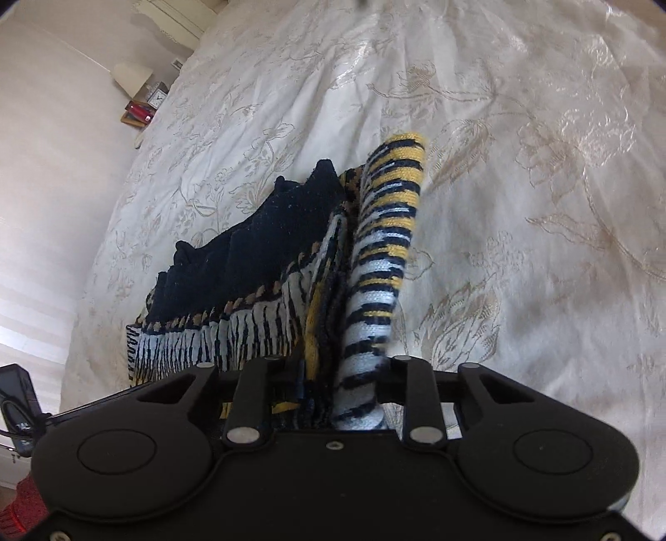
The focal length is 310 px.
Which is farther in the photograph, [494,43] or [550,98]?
[494,43]

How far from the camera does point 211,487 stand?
0.041m

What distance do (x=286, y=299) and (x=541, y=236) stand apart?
17.3 cm

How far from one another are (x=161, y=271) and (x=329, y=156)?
11.28 inches

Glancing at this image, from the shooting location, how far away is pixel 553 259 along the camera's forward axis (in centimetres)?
13.5

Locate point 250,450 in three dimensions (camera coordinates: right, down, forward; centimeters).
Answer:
(-1.7, 3.5, 5.2)

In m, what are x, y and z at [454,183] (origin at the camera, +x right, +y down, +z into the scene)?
(0.076, -0.059, 0.185)

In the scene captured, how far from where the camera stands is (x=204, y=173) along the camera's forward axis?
41.0 cm

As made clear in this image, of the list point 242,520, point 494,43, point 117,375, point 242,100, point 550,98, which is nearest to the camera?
point 242,520

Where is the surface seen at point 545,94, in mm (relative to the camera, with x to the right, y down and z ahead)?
(152, -131, 159)

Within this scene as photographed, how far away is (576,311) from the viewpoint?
12.1 centimetres

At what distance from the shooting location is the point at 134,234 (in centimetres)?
52.8

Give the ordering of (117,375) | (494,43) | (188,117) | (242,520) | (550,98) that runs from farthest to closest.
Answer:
(188,117), (117,375), (494,43), (550,98), (242,520)

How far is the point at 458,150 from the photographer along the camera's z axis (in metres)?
0.192

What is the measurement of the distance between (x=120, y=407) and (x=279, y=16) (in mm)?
895

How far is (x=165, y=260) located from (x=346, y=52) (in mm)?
367

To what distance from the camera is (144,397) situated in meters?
0.068

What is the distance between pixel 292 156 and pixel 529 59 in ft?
0.819

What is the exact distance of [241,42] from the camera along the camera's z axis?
0.654m

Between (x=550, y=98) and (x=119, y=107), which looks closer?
(x=550, y=98)

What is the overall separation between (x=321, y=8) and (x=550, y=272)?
65.6 centimetres

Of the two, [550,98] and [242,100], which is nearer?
[550,98]

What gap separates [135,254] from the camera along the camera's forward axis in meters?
0.486
